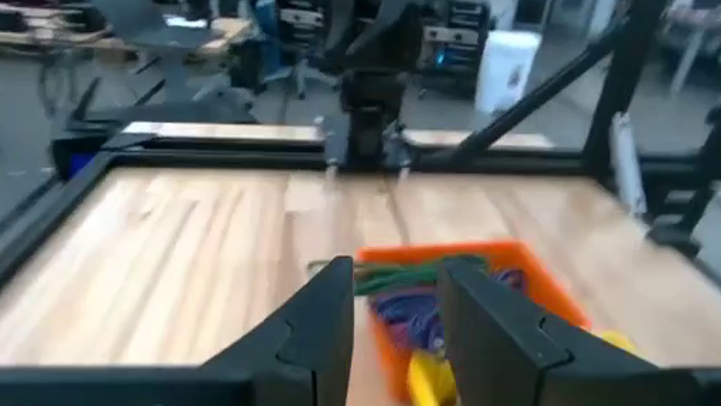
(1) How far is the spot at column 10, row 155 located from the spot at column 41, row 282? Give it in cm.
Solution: 272.0 centimeters
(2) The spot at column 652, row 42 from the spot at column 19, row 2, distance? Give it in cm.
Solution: 223.3 centimeters
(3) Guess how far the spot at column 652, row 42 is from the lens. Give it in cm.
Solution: 62.3 centimeters
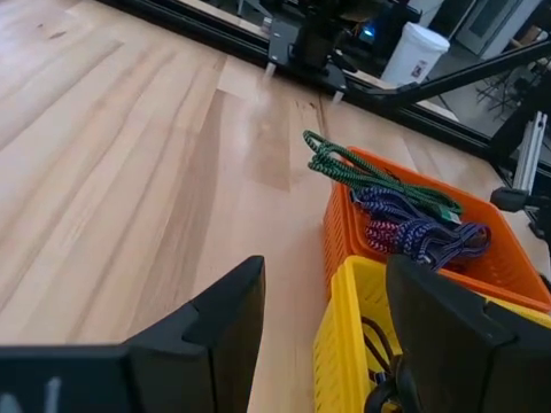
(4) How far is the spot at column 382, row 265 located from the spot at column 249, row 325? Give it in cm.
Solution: 13.2 centimeters
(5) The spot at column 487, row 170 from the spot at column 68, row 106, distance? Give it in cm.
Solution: 59.7 centimeters
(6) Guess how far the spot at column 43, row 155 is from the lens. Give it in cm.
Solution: 26.6 centimeters
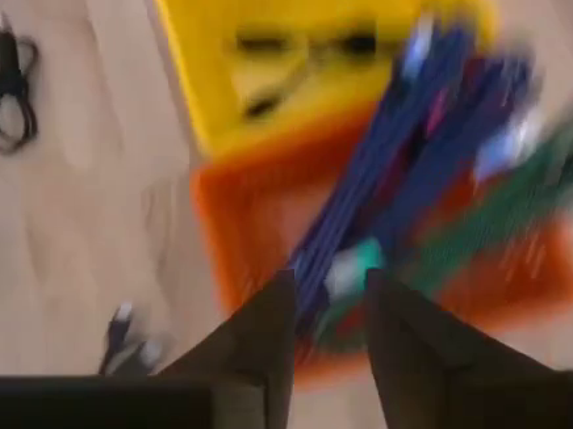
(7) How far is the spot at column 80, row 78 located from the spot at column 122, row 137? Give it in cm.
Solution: 6.4 centimeters
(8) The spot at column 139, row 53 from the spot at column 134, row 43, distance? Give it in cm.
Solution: 0.9 centimeters
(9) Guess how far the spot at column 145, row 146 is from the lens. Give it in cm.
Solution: 30.4 centimeters
